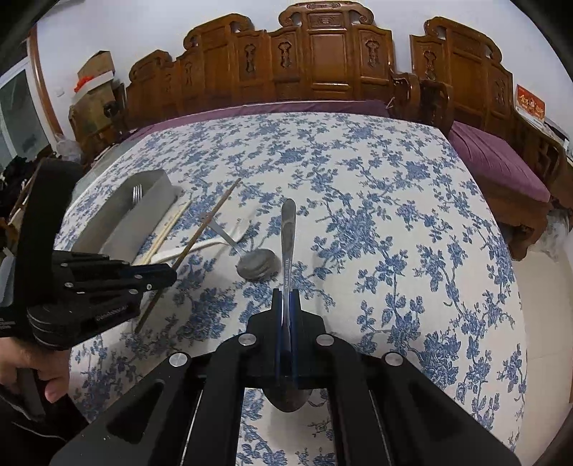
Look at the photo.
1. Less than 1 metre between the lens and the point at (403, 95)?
Yes.
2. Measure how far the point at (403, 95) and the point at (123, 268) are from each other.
0.926 metres.
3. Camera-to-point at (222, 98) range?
1.164 metres.
